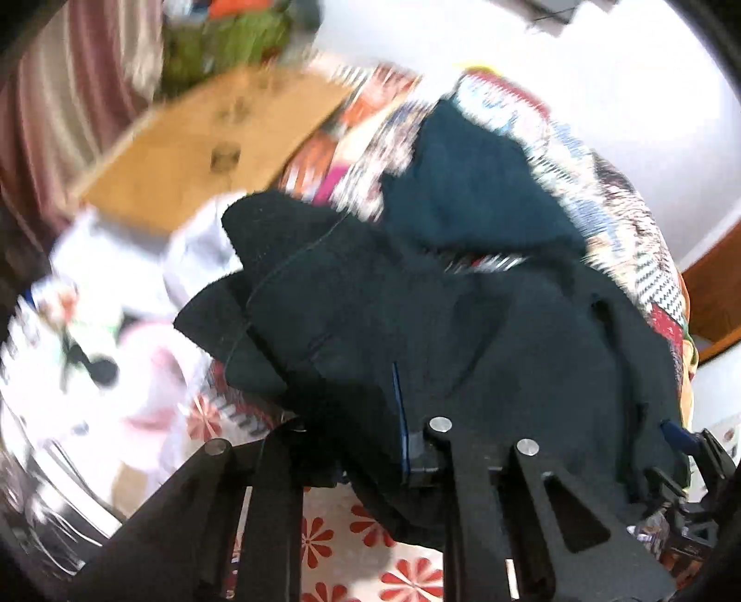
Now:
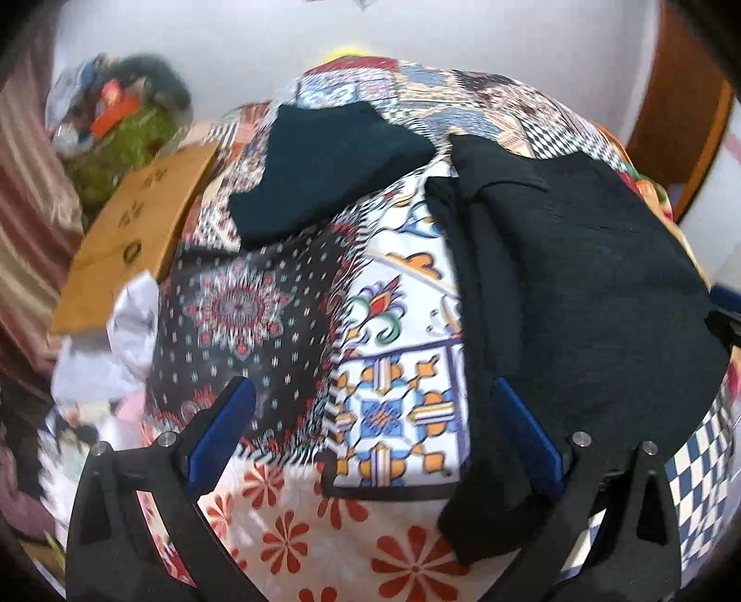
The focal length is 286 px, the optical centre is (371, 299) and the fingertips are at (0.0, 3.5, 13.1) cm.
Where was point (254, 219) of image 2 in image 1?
[407, 215]
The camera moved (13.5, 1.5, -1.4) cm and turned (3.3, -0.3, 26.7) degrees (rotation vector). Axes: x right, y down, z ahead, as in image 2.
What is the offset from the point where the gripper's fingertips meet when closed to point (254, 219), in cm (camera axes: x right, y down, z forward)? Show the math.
Match in image 1: (407, 215)
Lens distortion: too large to triangulate
Depth by eye: about 30.5 cm
Right of the camera: about -13.7 cm
Down from the camera: about -9.4 cm
Offset = (right, down, depth) - fingertips = (-13.7, -9.4, 30.5) - (0.0, 3.5, 13.1) = (-13.7, -12.9, 17.4) cm
Between the fingers? no
